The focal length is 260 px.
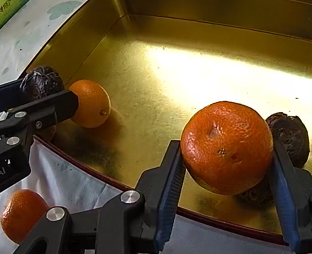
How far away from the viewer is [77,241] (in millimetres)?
79

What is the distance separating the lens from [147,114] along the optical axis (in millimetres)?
204

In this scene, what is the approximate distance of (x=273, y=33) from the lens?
20.4 cm

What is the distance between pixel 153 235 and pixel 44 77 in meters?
0.135

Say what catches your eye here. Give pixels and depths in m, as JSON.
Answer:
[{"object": "small mandarin", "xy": [91, 103], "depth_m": 0.187}]

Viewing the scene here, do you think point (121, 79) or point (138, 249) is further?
point (121, 79)

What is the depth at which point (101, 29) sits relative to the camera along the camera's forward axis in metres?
0.264

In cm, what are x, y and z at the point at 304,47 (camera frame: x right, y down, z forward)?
(12.8, -6.8, 19.0)

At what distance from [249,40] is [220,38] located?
0.092 feet

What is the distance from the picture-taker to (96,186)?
0.605 feet

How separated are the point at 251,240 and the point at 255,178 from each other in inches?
2.50

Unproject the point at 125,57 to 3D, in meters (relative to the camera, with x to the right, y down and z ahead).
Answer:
(-0.031, -0.065, 0.244)

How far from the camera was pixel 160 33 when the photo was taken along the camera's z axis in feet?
0.815

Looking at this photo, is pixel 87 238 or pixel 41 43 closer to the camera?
pixel 87 238

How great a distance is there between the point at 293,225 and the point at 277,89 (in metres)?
0.139

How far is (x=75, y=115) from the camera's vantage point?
0.615ft

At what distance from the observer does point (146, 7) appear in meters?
0.253

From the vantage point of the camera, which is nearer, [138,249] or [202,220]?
[138,249]
